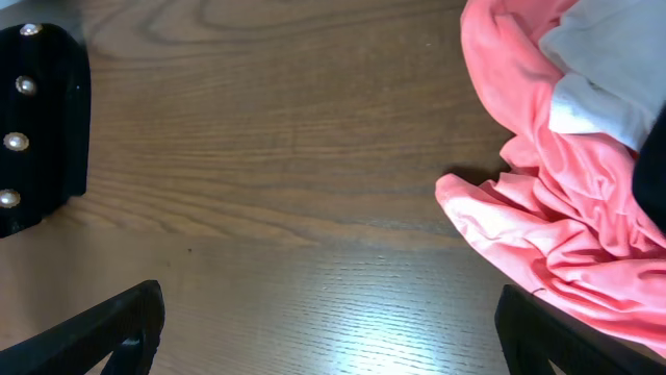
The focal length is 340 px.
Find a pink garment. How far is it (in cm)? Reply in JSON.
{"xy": [554, 222], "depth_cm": 21.4}
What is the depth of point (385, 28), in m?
0.284
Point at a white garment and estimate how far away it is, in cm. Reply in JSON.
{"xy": [605, 46], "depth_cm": 19.0}
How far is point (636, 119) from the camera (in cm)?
18.2
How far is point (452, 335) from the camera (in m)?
0.257
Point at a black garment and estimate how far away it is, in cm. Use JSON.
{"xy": [47, 116], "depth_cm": 43.5}
